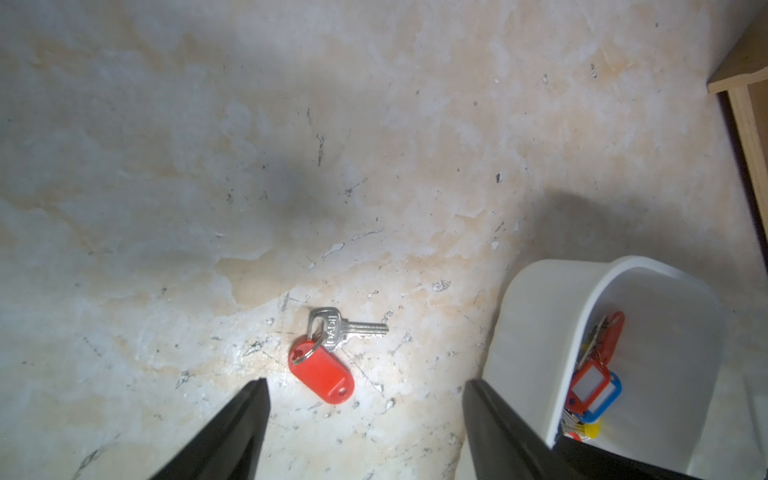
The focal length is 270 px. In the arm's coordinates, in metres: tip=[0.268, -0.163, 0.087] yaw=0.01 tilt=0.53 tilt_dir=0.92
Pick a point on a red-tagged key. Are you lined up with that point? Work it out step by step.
Red-tagged key: at (318, 371)
Where the gripper would land: (334, 320)
Gap right in the image ~ -0.010 m
Gap up in the image ~ -0.027 m
Image right, in the arm's axes = (cos(yaw), sin(yaw)) = (cos(0.01), sin(0.01)) = (1.000, 0.010)
Image up, in the arm's axes = (-sin(yaw), cos(yaw)) = (-0.010, 1.000)
Move = gap right * image right + gap up * image up = -0.010 * (1.000, 0.010) + (-0.027) * (-0.010, 1.000) = (-0.010, -0.027) m
Target = tip + move = (0.268, -0.163) + (-0.010, -0.027) = (0.258, -0.190) m
Distance to move = sqrt((-0.010)**2 + (-0.027)**2) = 0.029 m
Lined up (within 0.02 m)? 0.029 >= 0.02, so no
